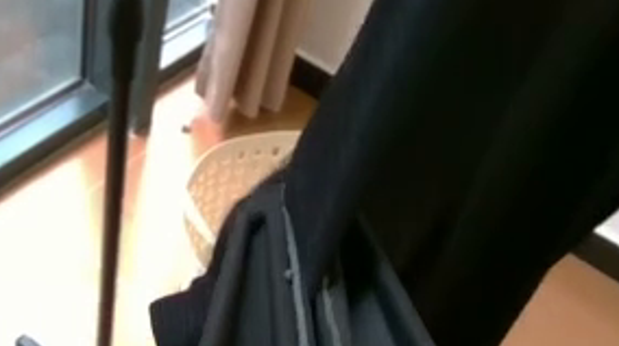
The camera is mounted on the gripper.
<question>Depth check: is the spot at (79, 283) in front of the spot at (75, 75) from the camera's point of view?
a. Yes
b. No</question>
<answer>a</answer>
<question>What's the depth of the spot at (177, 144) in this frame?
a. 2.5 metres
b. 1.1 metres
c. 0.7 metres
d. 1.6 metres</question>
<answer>d</answer>
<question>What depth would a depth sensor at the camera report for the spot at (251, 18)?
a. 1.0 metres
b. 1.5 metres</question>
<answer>b</answer>
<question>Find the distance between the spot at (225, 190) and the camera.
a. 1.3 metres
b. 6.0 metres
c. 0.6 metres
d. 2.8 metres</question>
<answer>a</answer>
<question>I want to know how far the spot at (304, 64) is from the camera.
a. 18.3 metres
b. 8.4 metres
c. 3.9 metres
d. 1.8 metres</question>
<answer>d</answer>
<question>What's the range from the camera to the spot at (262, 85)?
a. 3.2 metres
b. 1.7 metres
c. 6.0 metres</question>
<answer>b</answer>
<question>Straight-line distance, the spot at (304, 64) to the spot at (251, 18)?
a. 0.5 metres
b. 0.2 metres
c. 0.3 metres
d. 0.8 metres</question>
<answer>c</answer>
